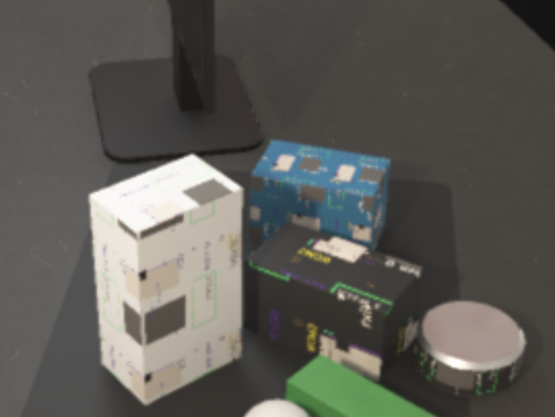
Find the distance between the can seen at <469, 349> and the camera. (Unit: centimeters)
94.0 centimetres
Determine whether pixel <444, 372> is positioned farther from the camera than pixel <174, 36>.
No
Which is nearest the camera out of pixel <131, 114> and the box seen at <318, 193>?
The box seen at <318, 193>
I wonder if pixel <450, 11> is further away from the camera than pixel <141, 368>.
Yes
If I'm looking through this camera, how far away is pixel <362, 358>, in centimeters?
95.4 centimetres
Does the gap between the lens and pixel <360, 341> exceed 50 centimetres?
Yes
